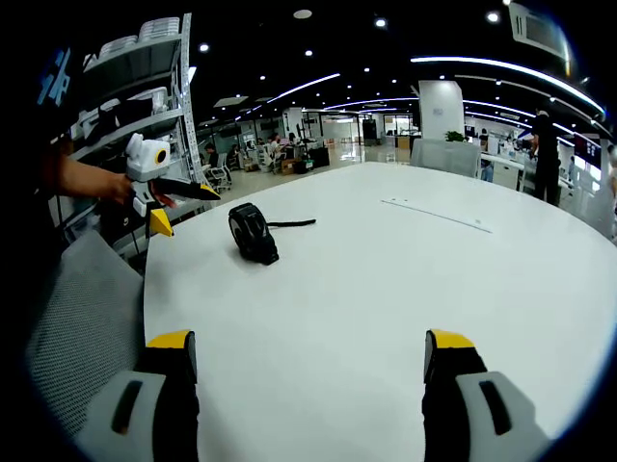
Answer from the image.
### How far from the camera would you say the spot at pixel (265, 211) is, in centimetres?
54.7 cm

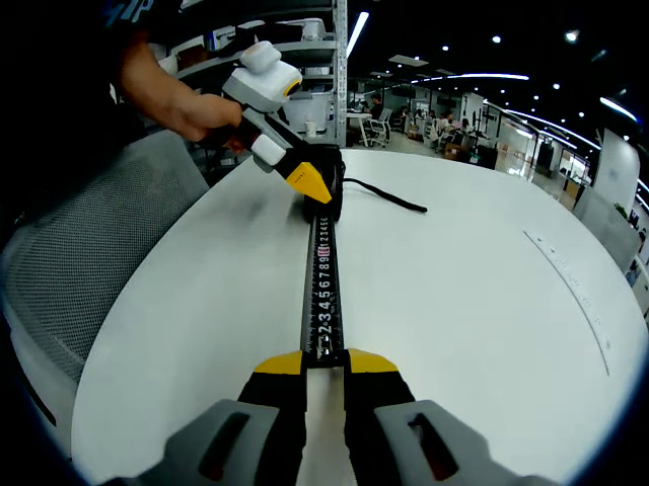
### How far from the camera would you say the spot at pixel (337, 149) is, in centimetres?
23.2 cm

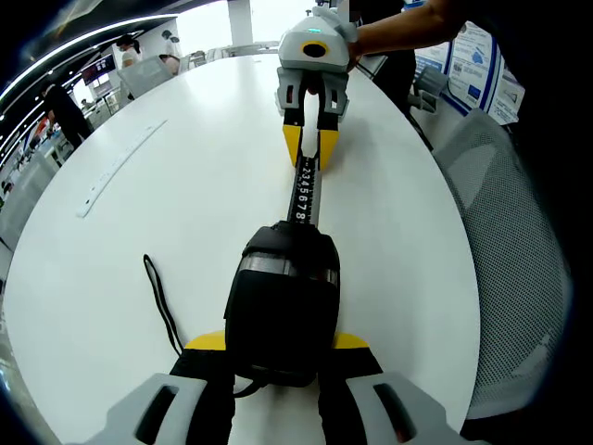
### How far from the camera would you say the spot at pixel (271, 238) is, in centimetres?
8.8 cm

